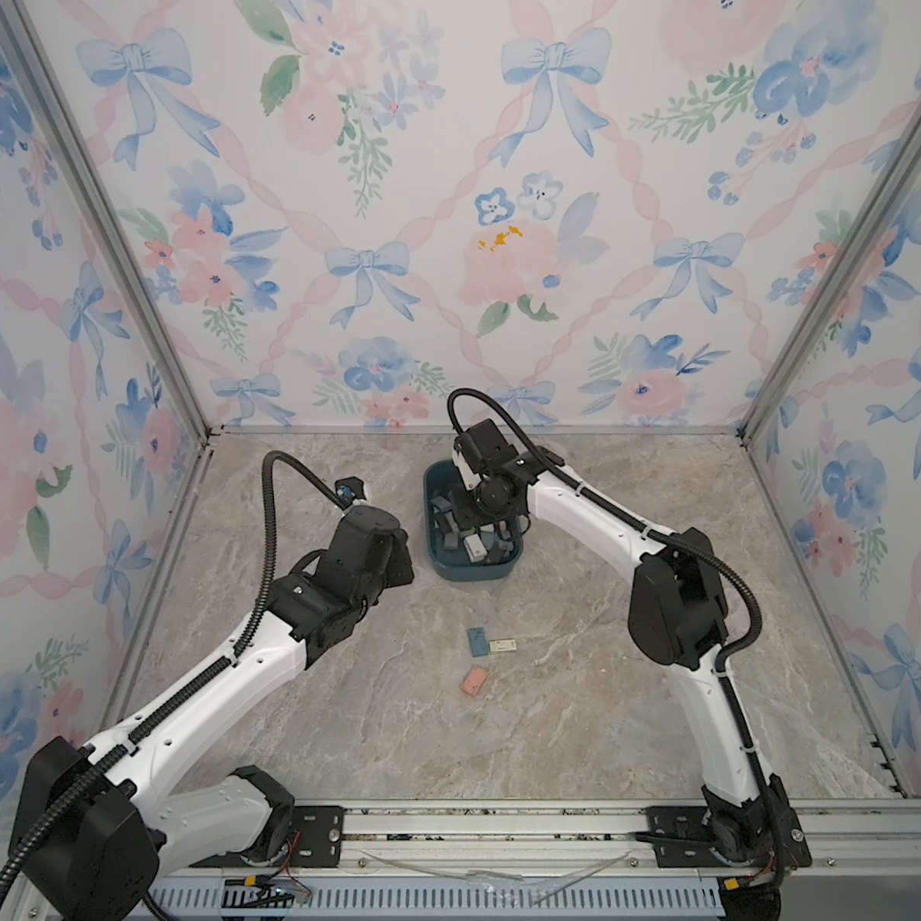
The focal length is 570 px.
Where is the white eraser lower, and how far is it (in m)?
(474, 549), 1.017 m
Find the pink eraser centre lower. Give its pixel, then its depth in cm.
(473, 681), 88.1 cm
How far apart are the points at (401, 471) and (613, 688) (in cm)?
55.9
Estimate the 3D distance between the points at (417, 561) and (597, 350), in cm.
53.6
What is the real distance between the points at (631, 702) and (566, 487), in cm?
39.8
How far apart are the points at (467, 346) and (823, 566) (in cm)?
76.8
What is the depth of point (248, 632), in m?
0.503
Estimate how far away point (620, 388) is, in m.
1.183
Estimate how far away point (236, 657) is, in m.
0.490
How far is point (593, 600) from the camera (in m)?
0.978
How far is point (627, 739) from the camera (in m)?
0.840
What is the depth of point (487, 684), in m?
0.886
